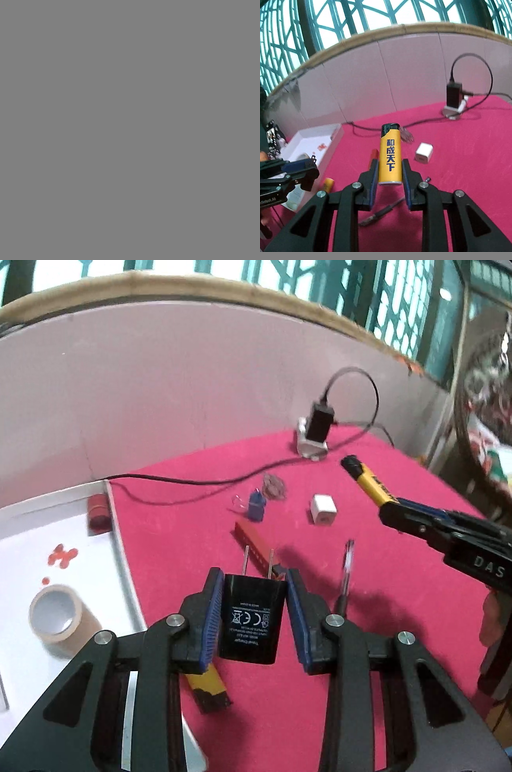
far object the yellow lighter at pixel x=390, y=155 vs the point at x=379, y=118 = point at x=379, y=118
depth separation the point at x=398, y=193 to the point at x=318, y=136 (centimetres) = 23.6
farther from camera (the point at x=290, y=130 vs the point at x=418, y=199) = point at x=290, y=130
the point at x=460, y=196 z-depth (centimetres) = 5.8
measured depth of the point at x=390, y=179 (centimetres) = 10.2
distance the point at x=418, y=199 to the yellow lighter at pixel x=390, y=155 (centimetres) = 5.9
